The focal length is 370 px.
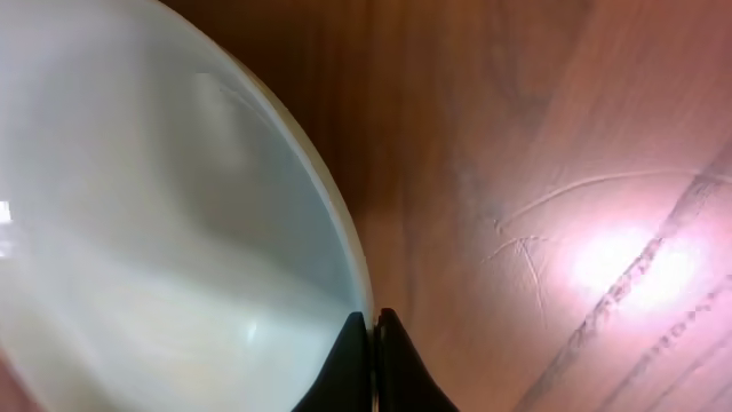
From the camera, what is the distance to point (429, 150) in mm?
118

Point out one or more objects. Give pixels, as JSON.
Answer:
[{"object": "pale plate", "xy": [150, 206]}]

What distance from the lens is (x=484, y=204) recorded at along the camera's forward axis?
120mm

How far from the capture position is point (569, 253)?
4.69 inches

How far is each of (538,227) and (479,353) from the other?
53mm

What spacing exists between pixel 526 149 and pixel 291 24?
82 millimetres

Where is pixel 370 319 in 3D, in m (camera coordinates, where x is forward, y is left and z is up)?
(0.093, -0.002, -0.029)

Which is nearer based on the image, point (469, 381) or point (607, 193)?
point (607, 193)

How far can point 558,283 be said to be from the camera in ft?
0.40

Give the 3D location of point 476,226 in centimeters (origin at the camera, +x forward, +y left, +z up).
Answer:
(12.3, -3.8, -0.7)

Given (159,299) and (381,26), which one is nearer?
(381,26)

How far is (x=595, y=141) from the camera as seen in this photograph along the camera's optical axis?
0.354ft

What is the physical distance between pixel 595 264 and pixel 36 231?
205 millimetres

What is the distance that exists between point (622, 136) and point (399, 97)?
0.07 meters

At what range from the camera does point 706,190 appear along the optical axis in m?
0.11

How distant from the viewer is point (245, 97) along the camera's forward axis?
111 mm

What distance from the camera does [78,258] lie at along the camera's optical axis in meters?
0.15

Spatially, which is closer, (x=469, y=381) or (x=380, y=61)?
(x=380, y=61)
